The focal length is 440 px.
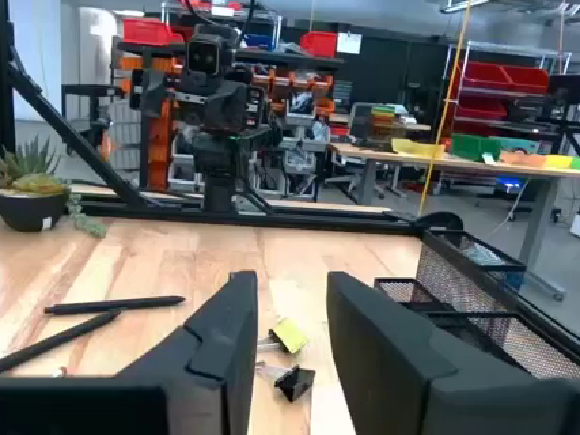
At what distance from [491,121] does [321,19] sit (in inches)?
82.58

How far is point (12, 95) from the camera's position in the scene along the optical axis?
649 millimetres

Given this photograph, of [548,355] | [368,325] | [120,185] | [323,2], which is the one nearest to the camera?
[368,325]

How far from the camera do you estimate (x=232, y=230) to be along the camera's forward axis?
2.430ft

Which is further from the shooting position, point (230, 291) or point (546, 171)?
point (546, 171)

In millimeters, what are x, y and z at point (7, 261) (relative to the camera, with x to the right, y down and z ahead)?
(-354, 56, 518)

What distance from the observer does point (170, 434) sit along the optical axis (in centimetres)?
3.5

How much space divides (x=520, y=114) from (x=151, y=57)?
348.6cm

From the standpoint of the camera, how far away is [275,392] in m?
0.369

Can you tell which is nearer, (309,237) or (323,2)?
(309,237)

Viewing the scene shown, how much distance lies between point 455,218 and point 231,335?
828 millimetres

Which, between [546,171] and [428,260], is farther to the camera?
[546,171]

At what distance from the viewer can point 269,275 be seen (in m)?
0.588

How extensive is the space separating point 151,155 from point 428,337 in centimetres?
270.5

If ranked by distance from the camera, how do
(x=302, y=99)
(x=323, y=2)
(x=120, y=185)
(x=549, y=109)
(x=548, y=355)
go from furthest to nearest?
(x=323, y=2)
(x=549, y=109)
(x=302, y=99)
(x=120, y=185)
(x=548, y=355)

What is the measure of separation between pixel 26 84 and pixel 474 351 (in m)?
0.746

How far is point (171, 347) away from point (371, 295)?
0.140 ft

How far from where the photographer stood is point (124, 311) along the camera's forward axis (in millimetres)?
450

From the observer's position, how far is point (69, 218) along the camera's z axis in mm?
689

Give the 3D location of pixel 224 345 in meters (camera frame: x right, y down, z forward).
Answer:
(-0.010, 0.020, 0.067)

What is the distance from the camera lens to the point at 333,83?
92.31 inches

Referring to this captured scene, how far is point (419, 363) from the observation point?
64 millimetres

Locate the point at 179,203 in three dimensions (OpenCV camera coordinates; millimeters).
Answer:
(-201, -26, 784)
